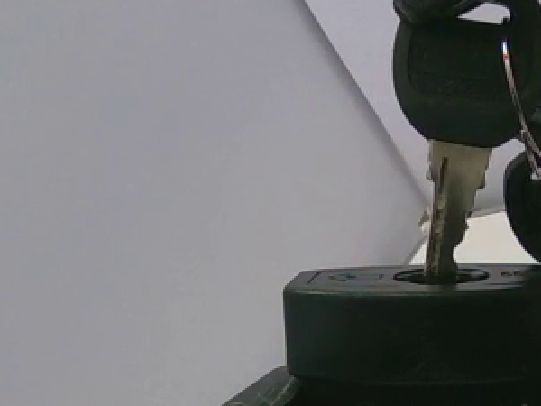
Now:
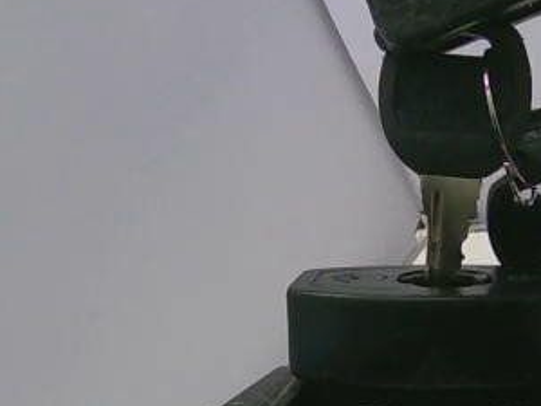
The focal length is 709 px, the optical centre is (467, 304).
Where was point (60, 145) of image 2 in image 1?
[55, 160]
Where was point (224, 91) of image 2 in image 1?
[215, 98]
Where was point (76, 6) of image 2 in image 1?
[61, 27]
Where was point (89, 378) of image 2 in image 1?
[99, 382]
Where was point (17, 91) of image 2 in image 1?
[9, 111]
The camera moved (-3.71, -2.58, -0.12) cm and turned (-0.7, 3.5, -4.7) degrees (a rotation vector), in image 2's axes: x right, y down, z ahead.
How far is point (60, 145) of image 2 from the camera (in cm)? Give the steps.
Match in image 1: (55, 160)
Lens distortion: too large to triangulate
Depth by eye ≈ 51.1 cm
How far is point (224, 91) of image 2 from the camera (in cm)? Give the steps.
Match in image 1: (215, 98)
Lens distortion: small
Corrected for the turn = (215, 98) rotated by (0.7, -3.5, 4.7) degrees = (183, 61)
Shift in x = 183 − 224 = -41 px
Pixels from centre = 183 − 467 = -284 px
Depth = (focal length × move right − pixels from centre × move ahead) / shift = (709 × (-3.71) − (-284) × (-0.12)) / (-41) = (-2630.39 − 34.08) / (-41) = -2664.47 / (-41) = 65.0 cm
